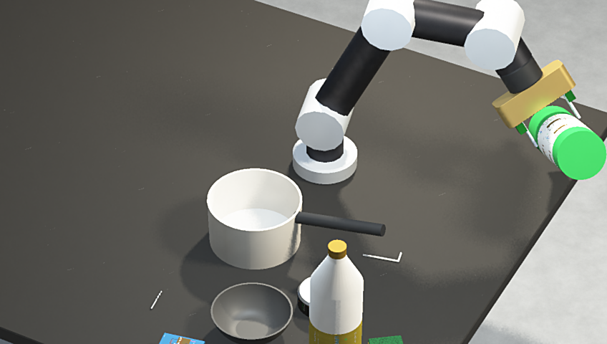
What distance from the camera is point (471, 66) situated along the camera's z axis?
572.4cm

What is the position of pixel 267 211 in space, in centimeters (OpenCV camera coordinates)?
(-6.7, 7.2, 437.3)

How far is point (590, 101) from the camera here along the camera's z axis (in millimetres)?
5624

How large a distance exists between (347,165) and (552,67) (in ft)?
1.431

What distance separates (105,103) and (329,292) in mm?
931

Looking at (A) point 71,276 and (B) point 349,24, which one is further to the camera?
(B) point 349,24

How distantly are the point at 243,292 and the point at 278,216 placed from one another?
0.243 meters

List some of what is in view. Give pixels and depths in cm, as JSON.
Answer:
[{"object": "pot", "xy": [265, 219], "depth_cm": 435.5}]

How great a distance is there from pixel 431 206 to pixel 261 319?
437 mm

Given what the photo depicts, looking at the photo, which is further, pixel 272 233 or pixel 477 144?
pixel 477 144

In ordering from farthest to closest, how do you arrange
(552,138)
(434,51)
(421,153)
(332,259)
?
(434,51)
(421,153)
(552,138)
(332,259)

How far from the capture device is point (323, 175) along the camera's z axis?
4420mm

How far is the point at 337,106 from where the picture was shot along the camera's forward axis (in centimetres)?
433.9

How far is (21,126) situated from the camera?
14.966ft

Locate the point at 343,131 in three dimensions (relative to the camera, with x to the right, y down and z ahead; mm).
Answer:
(74, -74, 4357)

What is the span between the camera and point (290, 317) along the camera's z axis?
13.431 ft

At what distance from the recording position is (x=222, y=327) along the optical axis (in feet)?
13.513

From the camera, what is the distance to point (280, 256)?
4.255 m
